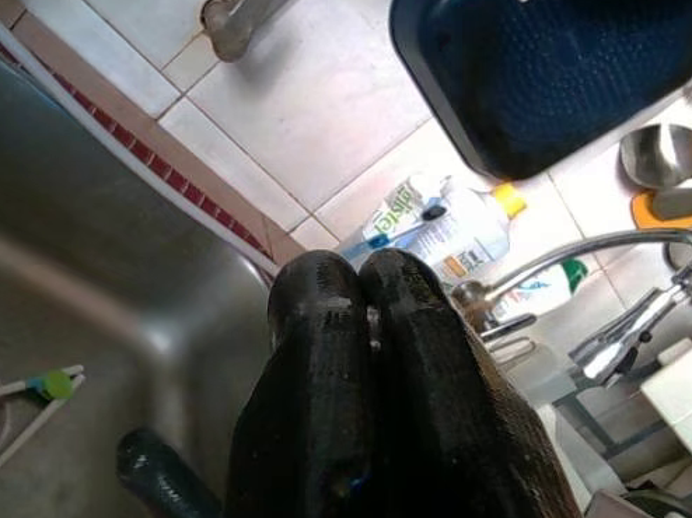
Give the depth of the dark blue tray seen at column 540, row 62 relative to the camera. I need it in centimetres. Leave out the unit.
52.1

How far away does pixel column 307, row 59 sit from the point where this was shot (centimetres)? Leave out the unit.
50.8

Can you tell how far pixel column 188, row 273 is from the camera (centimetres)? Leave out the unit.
50.1

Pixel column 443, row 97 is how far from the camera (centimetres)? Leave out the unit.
54.4

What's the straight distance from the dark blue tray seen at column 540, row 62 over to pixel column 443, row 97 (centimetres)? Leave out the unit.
9.2

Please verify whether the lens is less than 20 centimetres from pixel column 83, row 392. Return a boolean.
false

